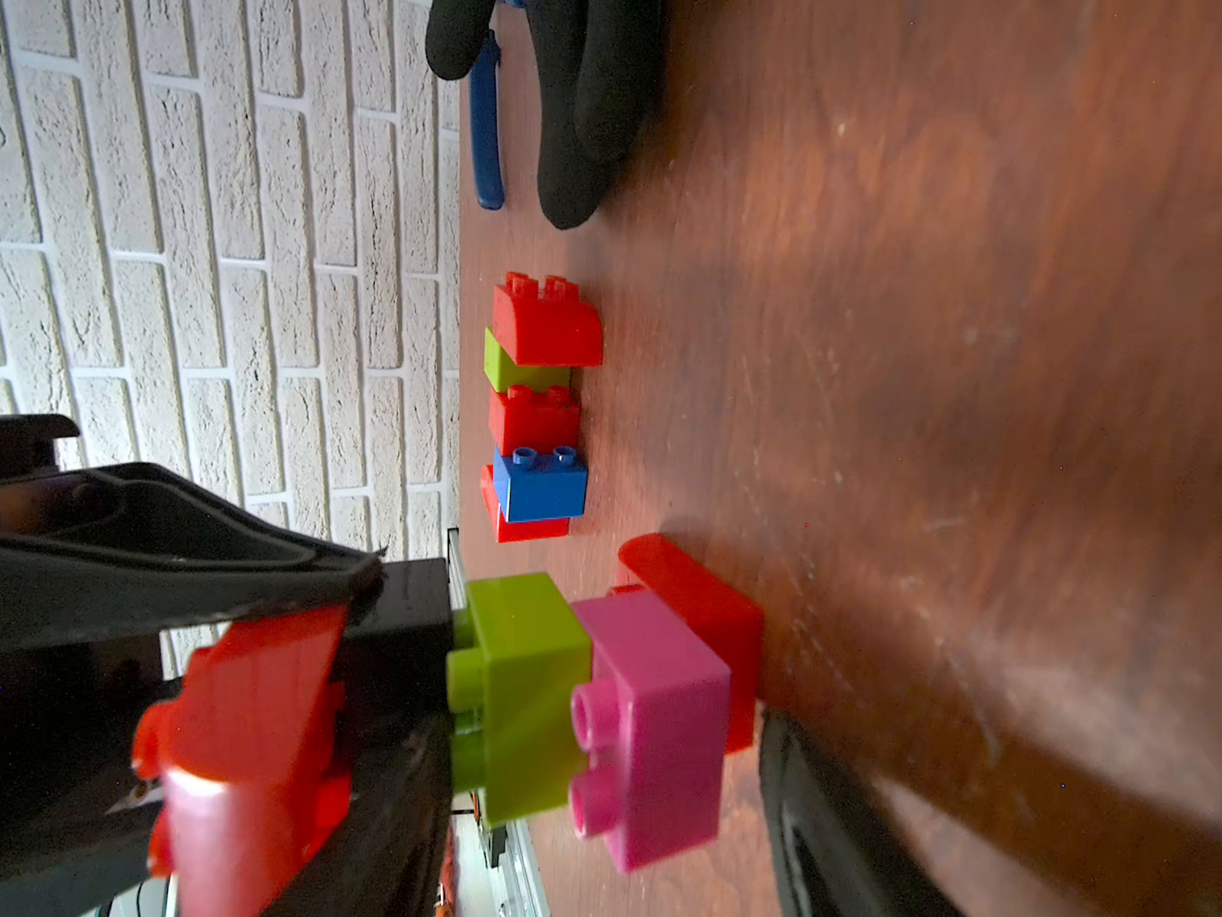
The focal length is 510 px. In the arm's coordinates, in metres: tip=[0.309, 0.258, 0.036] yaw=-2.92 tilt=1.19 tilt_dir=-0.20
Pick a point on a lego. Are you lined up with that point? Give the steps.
Lego: pixel (650, 711)
Where the gripper would land if lowered straight down: (615, 743)
Error right in the image ≈ 0.014 m
Error up in the image ≈ 0.012 m
Image right, in the arm's axes = (cos(yaw), sin(yaw)) = (cos(-2.92), sin(-2.92)) = (-0.976, -0.220)
Image up, in the arm's axes = (-sin(yaw), cos(yaw)) = (0.220, -0.976)
Move = error right * image right + error up * image up = 0.014 * (-0.976, -0.220) + 0.012 * (0.220, -0.976) = (-0.011, -0.015) m
Target = tip + move = (0.309, 0.258) + (-0.011, -0.015) = (0.298, 0.243) m
Distance to move = sqrt((-0.011)^2 + (-0.015)^2) = 0.019 m
Lined up (within 0.02 m)? 0.019 < 0.02, so yes
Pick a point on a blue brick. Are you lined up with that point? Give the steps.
Blue brick: pixel (538, 482)
Where the gripper would land if lowered straight down: (615, 743)
Error right in the image ≈ -0.106 m
Error up in the image ≈ 0.031 m
Image right, in the arm's axes = (cos(yaw), sin(yaw)) = (cos(-2.92), sin(-2.92)) = (-0.976, -0.220)
Image up, in the arm's axes = (-sin(yaw), cos(yaw)) = (0.220, -0.976)
Move = error right * image right + error up * image up = -0.106 * (-0.976, -0.220) + 0.031 * (0.220, -0.976) = (0.110, -0.007) m
Target = tip + move = (0.309, 0.258) + (0.110, -0.007) = (0.419, 0.251) m
Distance to move = sqrt(0.110^2 + (-0.007)^2) = 0.110 m
Lined up (within 0.02 m)? 0.110 >= 0.02, so no
